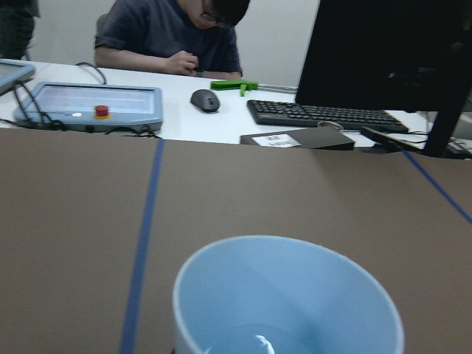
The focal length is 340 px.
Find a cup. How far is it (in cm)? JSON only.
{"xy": [222, 317], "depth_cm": 19.8}
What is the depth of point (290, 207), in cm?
40.7
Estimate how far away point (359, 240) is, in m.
0.371
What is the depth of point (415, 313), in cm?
29.6
